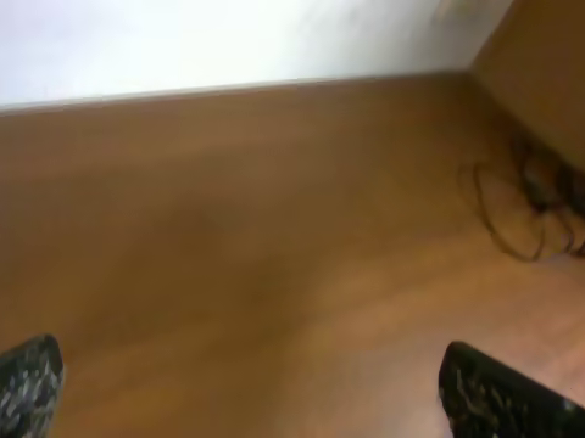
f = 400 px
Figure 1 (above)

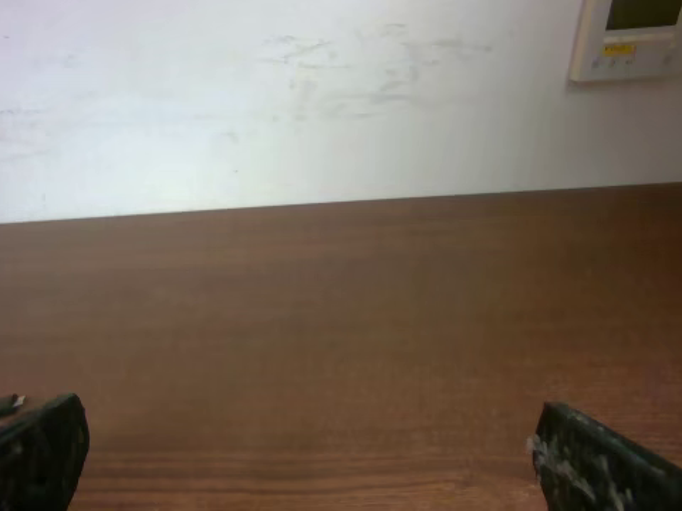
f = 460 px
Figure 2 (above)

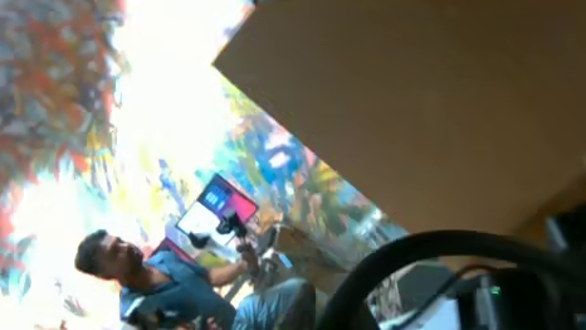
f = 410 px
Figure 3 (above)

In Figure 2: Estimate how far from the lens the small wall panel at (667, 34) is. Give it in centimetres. The picture puts the small wall panel at (667, 34) at a depth of 55.8 cm.
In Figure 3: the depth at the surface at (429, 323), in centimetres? The distance from the camera to the surface at (429, 323) comes out to 35.3 cm.
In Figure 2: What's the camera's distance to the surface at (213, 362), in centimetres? The depth of the surface at (213, 362) is 36.0 cm.
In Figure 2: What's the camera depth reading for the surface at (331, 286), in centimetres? The surface at (331, 286) has a depth from the camera of 45.1 cm.
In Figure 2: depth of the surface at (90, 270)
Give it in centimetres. From the lens, the surface at (90, 270) is about 49.0 cm away.
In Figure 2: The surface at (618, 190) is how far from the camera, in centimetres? Seen from the camera, the surface at (618, 190) lies at a depth of 63.6 cm.
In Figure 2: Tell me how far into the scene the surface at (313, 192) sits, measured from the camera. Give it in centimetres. The surface at (313, 192) is at a depth of 62.6 cm.
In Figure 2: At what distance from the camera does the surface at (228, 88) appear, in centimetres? The camera sees the surface at (228, 88) at a depth of 55.0 cm.
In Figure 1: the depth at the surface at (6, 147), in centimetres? The range from the camera to the surface at (6, 147) is 53.2 cm.
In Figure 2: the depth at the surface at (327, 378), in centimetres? Seen from the camera, the surface at (327, 378) lies at a depth of 34.3 cm.
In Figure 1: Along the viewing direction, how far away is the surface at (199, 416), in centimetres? The range from the camera to the surface at (199, 416) is 40.5 cm.
